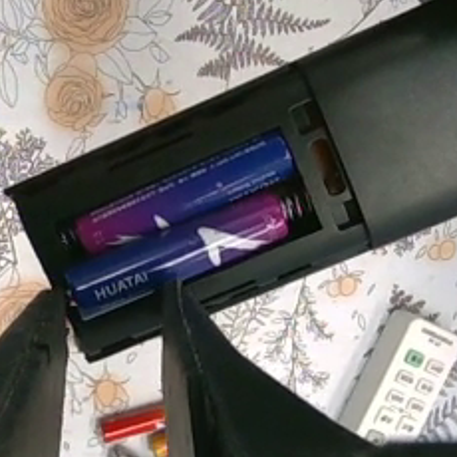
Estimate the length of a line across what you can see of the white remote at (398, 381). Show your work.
Physical size ~ 4.0 cm
Endpoints: (365, 364), (436, 400)
Size in pixels = sqrt((436 - 365)**2 + (400 - 364)**2) = 80 px
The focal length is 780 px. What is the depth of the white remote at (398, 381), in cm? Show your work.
Depth = focal length * physical size / size in pixels = 780 * 4.0 / 80 = 39.0 cm
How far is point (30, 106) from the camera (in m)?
0.35
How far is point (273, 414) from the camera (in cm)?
8.6
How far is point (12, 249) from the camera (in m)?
0.36
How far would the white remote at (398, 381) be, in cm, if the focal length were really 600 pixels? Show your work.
Depth = focal length * physical size / size in pixels = 600 * 4.0 / 80 = 30.0 cm
